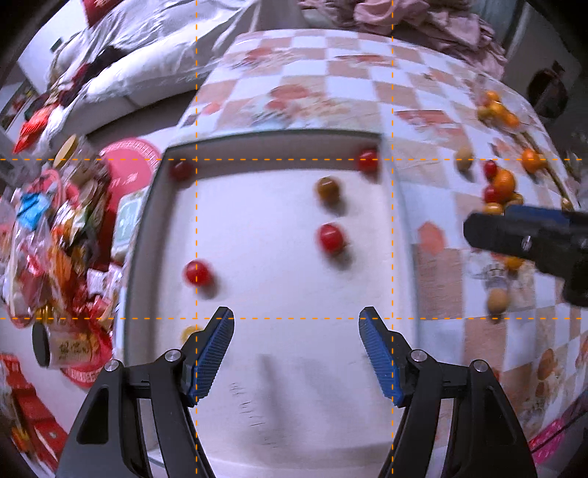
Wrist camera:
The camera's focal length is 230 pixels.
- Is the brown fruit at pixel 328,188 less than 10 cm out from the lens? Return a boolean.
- false
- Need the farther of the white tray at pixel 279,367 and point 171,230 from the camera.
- point 171,230
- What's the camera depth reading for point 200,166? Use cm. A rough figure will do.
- 21 cm
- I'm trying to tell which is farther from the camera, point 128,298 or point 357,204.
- point 357,204
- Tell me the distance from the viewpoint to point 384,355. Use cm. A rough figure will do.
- 8 cm
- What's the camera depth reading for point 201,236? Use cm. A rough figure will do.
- 18 cm
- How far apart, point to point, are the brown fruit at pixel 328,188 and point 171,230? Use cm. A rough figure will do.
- 15 cm
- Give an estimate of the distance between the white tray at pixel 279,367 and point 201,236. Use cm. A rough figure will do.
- 12 cm
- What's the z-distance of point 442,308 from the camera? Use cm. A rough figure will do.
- 16 cm
